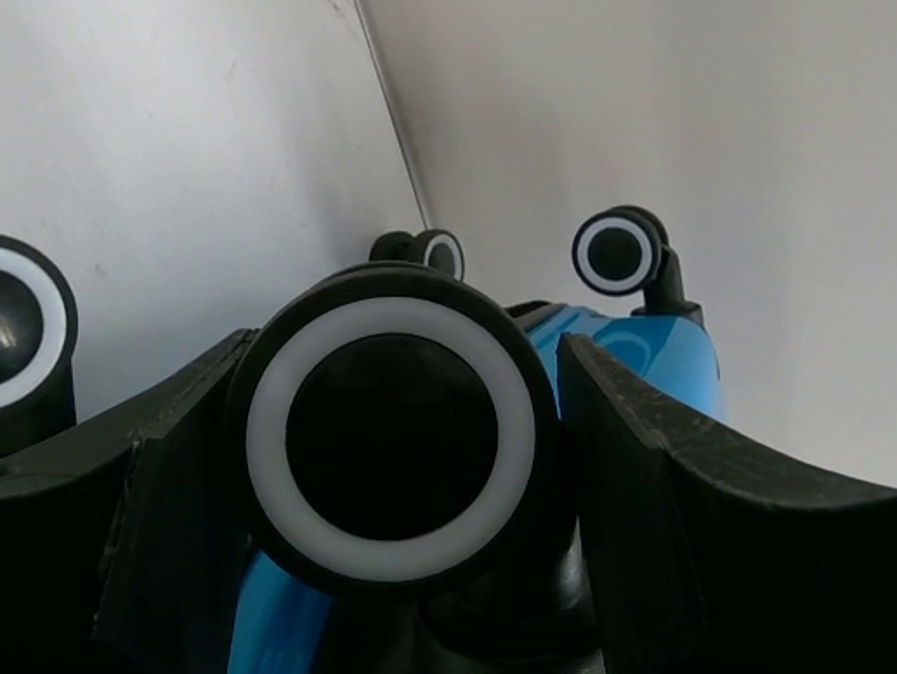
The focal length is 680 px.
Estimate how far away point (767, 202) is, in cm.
52.5
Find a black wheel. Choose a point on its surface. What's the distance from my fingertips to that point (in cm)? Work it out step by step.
Where the fingertips would meet: pixel (420, 346), depth: about 14.9 cm
Black wheel: pixel (392, 445), depth: about 10.5 cm
Forward = object depth - fingertip depth = 10.5 - 14.9 = -4.4 cm
Right of the fingertips: about -0.3 cm
Down from the fingertips: about 1.1 cm
Total distance = sqrt(forward^2 + right^2 + down^2) = sqrt((-4.4)^2 + (-0.3)^2 + 1.1^2) = 4.5 cm
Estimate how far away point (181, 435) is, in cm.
9.3
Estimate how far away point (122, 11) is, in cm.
29.7
